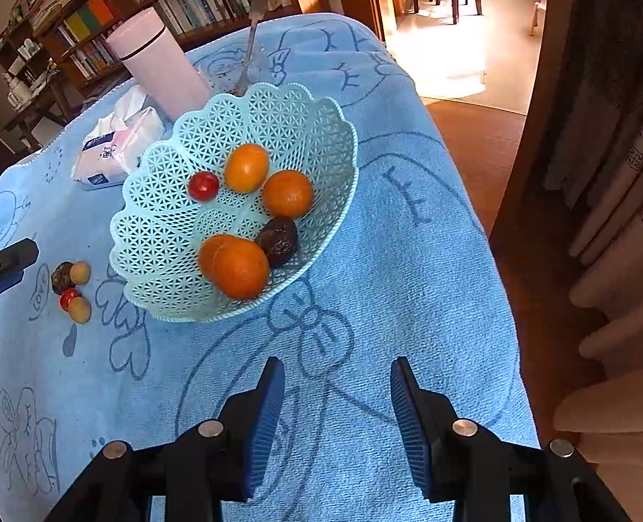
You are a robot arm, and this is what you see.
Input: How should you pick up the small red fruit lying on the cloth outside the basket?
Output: Close the gripper slowly and use only a light grip so it doesn't get squashed.
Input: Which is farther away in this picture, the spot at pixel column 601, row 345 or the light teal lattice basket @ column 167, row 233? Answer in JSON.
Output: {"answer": "spot at pixel column 601, row 345"}
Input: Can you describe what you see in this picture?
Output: A pale mint lattice basket of orange, red and dark fruit sits on a table covered with a blue patterned cloth, with a pink bottle, a tissue pack and a few small fruits nearby and black gripper fingers at the bottom edge.
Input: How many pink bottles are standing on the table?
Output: Just one.
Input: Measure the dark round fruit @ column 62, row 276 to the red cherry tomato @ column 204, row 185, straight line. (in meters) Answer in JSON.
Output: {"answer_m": 0.213}
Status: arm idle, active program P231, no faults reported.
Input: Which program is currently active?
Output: Program P231.
